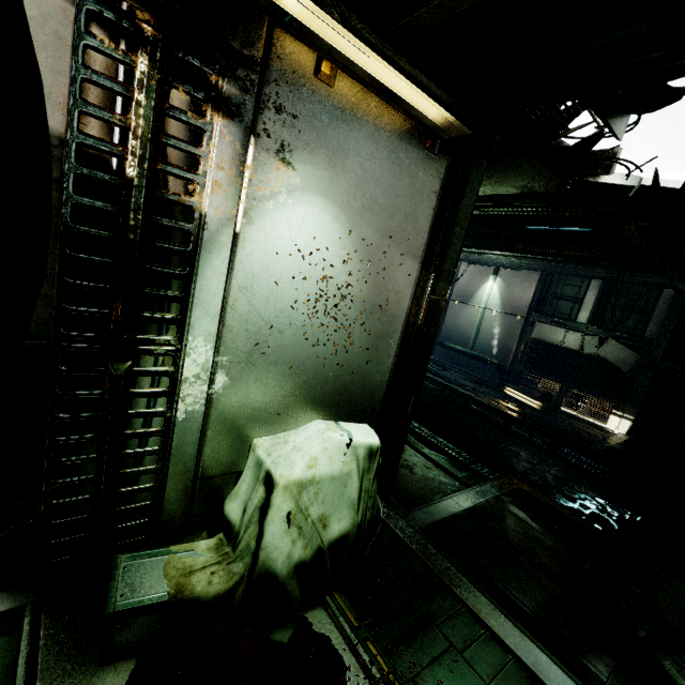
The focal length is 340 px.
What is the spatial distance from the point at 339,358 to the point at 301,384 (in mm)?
370

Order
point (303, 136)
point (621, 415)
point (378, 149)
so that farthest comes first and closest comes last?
point (621, 415)
point (378, 149)
point (303, 136)

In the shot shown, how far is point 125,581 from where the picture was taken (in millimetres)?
1637

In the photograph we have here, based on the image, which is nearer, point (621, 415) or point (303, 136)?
point (303, 136)

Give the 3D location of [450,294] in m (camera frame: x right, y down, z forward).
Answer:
(4.78, -2.12, 15.23)

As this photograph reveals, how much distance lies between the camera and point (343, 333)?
8.59 feet

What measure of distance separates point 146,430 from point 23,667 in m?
1.06

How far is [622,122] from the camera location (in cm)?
288

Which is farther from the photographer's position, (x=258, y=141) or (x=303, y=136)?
(x=303, y=136)

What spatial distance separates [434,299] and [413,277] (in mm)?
367

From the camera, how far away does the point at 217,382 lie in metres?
2.14

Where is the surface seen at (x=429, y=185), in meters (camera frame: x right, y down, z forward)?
(0.69, -1.23, 2.69)

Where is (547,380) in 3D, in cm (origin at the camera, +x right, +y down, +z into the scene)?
(715, 133, 1195)

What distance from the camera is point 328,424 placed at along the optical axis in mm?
2197

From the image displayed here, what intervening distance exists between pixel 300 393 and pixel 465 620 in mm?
1829

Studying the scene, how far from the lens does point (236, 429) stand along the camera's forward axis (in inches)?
91.2

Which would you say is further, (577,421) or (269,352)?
(577,421)

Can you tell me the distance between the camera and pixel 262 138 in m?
1.88

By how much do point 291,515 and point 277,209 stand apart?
1735mm

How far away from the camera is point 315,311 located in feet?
7.50

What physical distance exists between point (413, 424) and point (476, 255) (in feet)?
24.9

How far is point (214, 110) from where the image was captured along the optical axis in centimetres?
171

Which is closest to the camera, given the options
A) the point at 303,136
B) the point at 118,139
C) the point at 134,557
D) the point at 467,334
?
the point at 118,139
